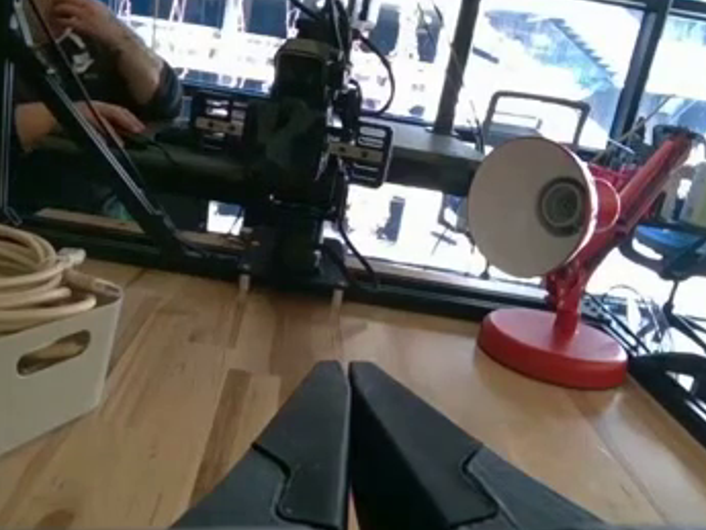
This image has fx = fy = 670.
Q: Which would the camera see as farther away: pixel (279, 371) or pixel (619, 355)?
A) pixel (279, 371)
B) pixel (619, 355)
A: B
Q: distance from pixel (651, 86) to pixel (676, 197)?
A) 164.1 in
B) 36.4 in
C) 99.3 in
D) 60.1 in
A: D
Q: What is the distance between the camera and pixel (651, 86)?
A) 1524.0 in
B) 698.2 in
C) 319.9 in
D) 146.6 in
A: D
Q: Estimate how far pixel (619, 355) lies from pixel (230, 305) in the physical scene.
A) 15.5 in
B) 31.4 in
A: A
